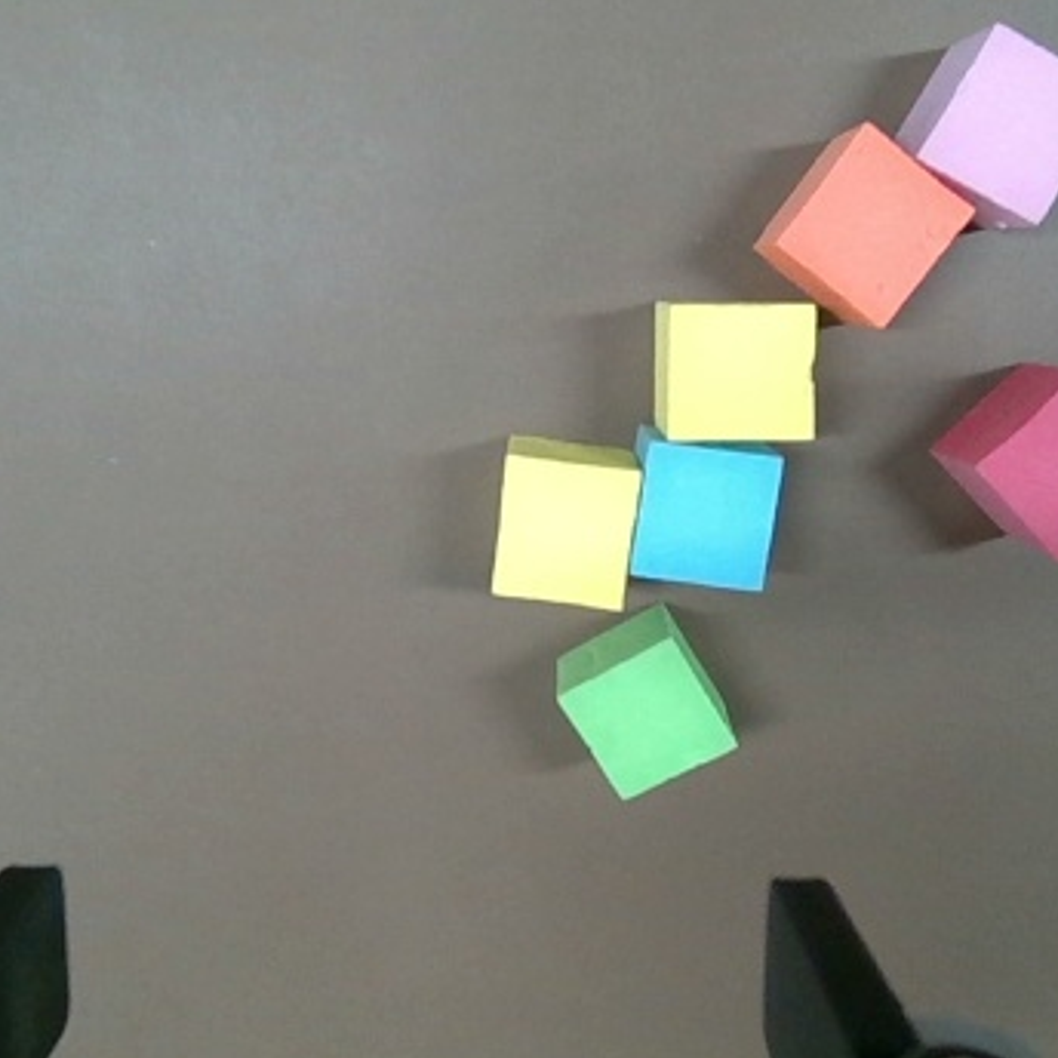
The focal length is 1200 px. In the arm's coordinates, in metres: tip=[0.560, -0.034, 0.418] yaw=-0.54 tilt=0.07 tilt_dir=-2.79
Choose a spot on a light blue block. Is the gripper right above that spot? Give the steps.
Light blue block: at (705, 530)
Going straight down, the gripper lands at: (505, 514)
Error right in the image ~ 0.088 m
Error up in the image ~ -0.008 m
Image right, in the arm's axes = (cos(yaw), sin(yaw)) = (cos(-0.54), sin(-0.54)) = (0.858, -0.514)
Image up, in the arm's axes = (-sin(yaw), cos(yaw)) = (0.514, 0.858)
Move = error right * image right + error up * image up = 0.088 * (0.858, -0.514) + (-0.008) * (0.514, 0.858) = (0.071, -0.052) m
New position = tip + move = (0.560, -0.034) + (0.071, -0.052) = (0.631, -0.086) m
Length of the move = sqrt(0.071**2 + (-0.052)**2) = 0.088 m
Lined up (within 0.02 m)? 0.088 >= 0.02, so no
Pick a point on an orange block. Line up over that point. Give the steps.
Orange block: at (868, 222)
Going straight down, the gripper lands at: (505, 514)
Error right in the image ~ 0.154 m
Error up in the image ~ 0.123 m
Image right, in the arm's axes = (cos(yaw), sin(yaw)) = (cos(-0.54), sin(-0.54)) = (0.858, -0.514)
Image up, in the arm's axes = (-sin(yaw), cos(yaw)) = (0.514, 0.858)
Move = error right * image right + error up * image up = 0.154 * (0.858, -0.514) + 0.123 * (0.514, 0.858) = (0.195, 0.026) m
New position = tip + move = (0.560, -0.034) + (0.195, 0.026) = (0.755, -0.008) m
Length of the move = sqrt(0.195**2 + 0.026**2) = 0.197 m
Lined up before moving (within 0.02 m)? 0.197 >= 0.02, so no
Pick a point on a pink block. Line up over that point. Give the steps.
Pink block: at (1053, 462)
Going straight down, the gripper lands at: (505, 514)
Error right in the image ~ 0.237 m
Error up in the image ~ 0.021 m
Image right, in the arm's axes = (cos(yaw), sin(yaw)) = (cos(-0.54), sin(-0.54)) = (0.858, -0.514)
Image up, in the arm's axes = (-sin(yaw), cos(yaw)) = (0.514, 0.858)
Move = error right * image right + error up * image up = 0.237 * (0.858, -0.514) + 0.021 * (0.514, 0.858) = (0.214, -0.104) m
New position = tip + move = (0.560, -0.034) + (0.214, -0.104) = (0.774, -0.138) m
Length of the move = sqrt(0.214**2 + (-0.104)**2) = 0.238 m
Lined up before moving (within 0.02 m)? 0.238 >= 0.02, so no
